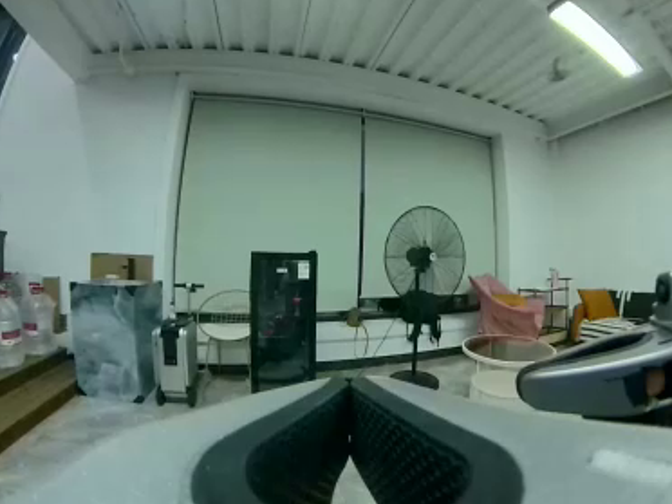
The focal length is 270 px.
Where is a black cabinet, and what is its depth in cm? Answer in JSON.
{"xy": [284, 318], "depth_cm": 154.4}
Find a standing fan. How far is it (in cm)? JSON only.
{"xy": [423, 264], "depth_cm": 209.3}
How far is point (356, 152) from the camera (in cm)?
280.7
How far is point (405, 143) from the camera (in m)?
2.97
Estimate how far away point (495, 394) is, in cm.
144.1
